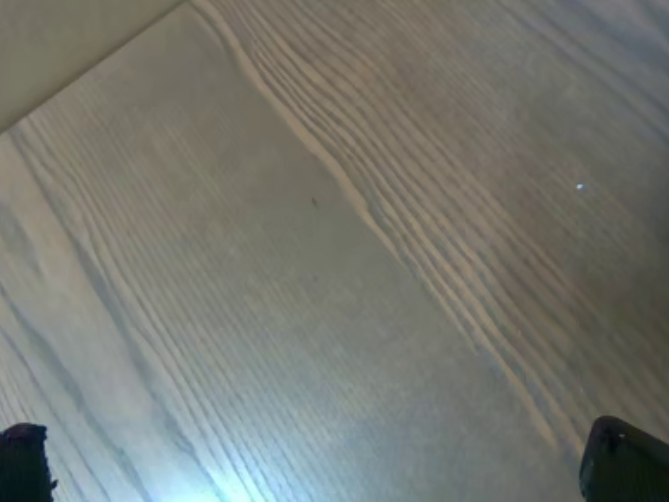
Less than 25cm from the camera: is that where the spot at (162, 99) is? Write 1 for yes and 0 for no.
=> 0
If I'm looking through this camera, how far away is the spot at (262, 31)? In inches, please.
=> around 18.2in
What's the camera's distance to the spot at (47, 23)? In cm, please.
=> around 41.7cm
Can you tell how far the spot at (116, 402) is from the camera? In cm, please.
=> around 38.7cm
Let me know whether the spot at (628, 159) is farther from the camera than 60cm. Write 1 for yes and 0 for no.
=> 0
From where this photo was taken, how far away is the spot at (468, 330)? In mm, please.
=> around 379mm
